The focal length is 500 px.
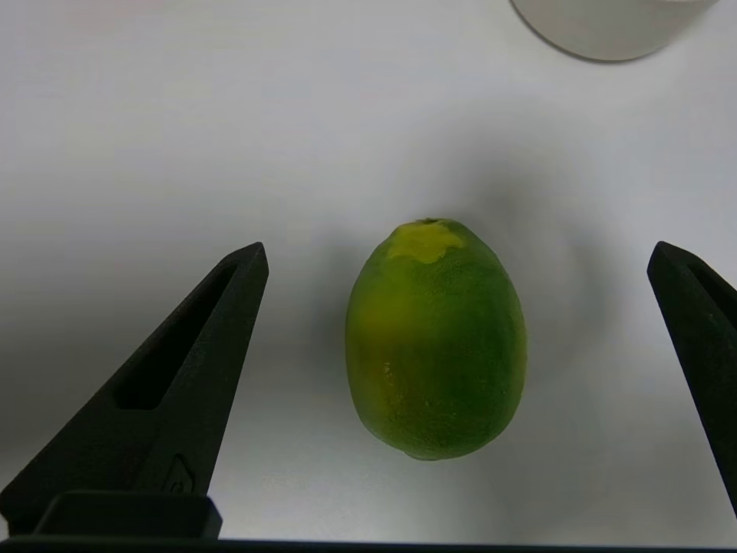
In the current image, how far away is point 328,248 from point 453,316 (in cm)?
8.8

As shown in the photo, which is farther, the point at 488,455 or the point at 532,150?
the point at 532,150

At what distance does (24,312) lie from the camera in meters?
0.205

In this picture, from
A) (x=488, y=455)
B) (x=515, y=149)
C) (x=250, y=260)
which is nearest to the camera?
(x=250, y=260)

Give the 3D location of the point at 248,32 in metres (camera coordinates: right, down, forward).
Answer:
(-0.056, -0.115, 0.243)

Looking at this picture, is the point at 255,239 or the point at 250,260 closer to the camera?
the point at 250,260

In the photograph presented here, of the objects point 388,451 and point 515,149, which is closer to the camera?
point 388,451

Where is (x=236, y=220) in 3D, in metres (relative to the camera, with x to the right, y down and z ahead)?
(-0.057, -0.025, 0.224)

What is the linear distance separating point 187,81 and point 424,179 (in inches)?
4.57

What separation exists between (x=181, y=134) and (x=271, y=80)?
0.049m

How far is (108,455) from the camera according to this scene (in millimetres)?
72

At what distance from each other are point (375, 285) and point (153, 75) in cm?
14.7

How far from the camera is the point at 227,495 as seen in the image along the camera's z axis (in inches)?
7.98

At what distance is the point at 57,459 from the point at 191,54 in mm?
211

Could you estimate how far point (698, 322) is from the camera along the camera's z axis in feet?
0.317

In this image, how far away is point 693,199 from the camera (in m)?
0.262

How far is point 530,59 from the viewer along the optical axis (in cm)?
26.5

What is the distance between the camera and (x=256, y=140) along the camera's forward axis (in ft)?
0.764

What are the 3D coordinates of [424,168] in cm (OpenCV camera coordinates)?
(2.8, -5.2, 24.3)

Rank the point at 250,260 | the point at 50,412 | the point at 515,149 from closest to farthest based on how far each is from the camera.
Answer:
1. the point at 250,260
2. the point at 50,412
3. the point at 515,149

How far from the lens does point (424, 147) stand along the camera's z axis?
0.804 feet

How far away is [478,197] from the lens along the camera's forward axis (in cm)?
24.4

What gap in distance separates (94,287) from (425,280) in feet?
0.449
